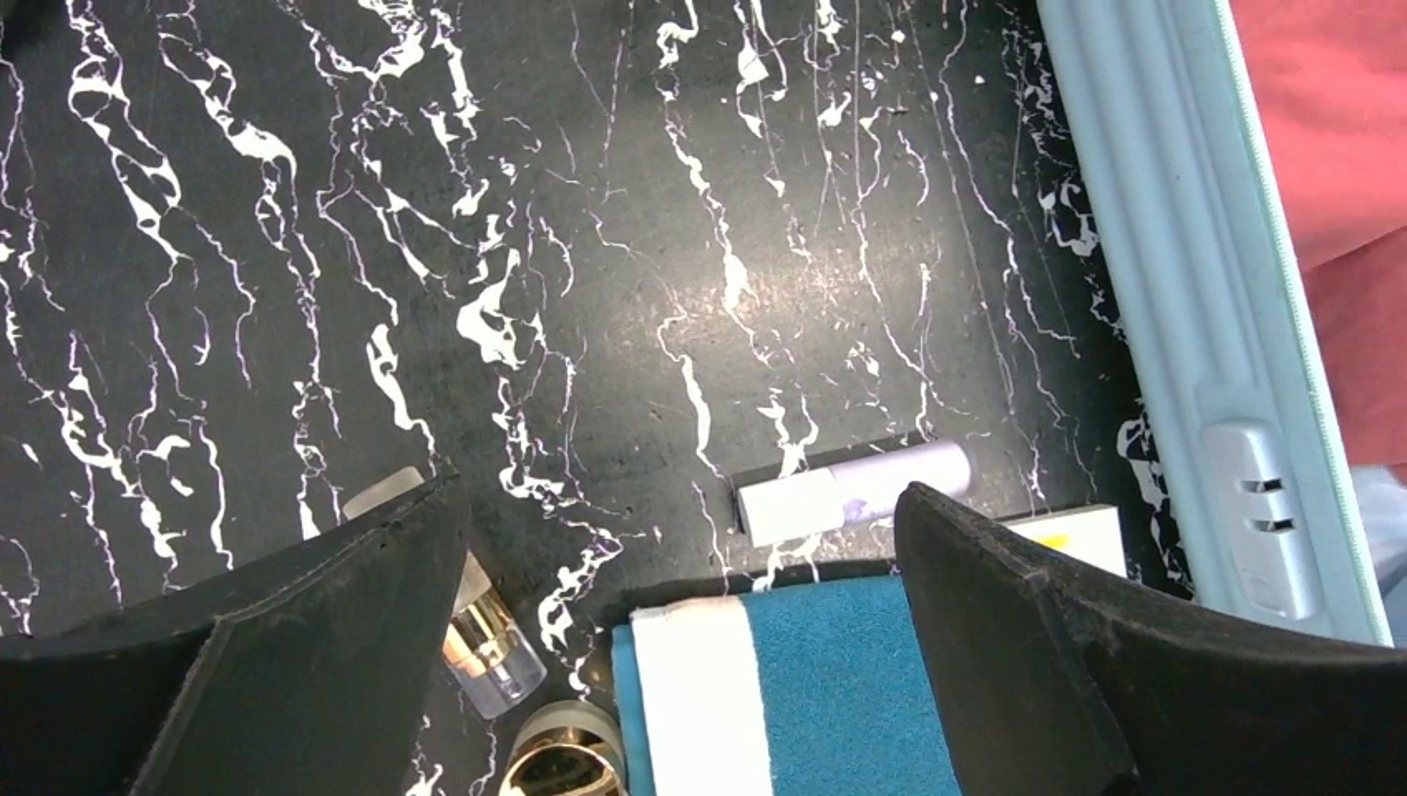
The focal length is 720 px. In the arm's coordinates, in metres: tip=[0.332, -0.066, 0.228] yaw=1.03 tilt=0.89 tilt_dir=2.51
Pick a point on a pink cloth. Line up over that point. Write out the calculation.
Pink cloth: pixel (1326, 45)
Where the gripper would land: (639, 441)
Offset right in the image ≈ 0.309 m
Offset up in the image ≈ 0.183 m
Image right, in the arm's axes = (cos(yaw), sin(yaw)) = (cos(1.03), sin(1.03)) = (0.515, 0.857)
Image up, in the arm's axes = (-sin(yaw), cos(yaw)) = (-0.857, 0.515)
Move = offset right × image right + offset up × image up = 0.309 × (0.515, 0.857) + 0.183 × (-0.857, 0.515) = (0.002, 0.359) m
Target = tip + move = (0.332, -0.066) + (0.002, 0.359) = (0.334, 0.293) m
Length of the move = √(0.002² + 0.359²) = 0.359 m
Lined up to begin with (within 0.02 m)? 0.359 ≥ 0.02, so no
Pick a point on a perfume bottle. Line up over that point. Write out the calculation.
Perfume bottle: pixel (490, 659)
Where the gripper would land: (639, 441)
Offset right in the image ≈ -0.069 m
Offset up in the image ≈ -0.097 m
Image right, in the arm's axes = (cos(yaw), sin(yaw)) = (cos(1.03), sin(1.03)) = (0.515, 0.857)
Image up, in the arm's axes = (-sin(yaw), cos(yaw)) = (-0.857, 0.515)
Move = offset right × image right + offset up × image up = -0.069 × (0.515, 0.857) + (-0.097) × (-0.857, 0.515) = (0.048, -0.109) m
Target = tip + move = (0.332, -0.066) + (0.048, -0.109) = (0.380, -0.175) m
Length of the move = √(0.048² + (-0.109)²) = 0.119 m
Lined up to begin with (within 0.02 m)? 0.119 ≥ 0.02, so no
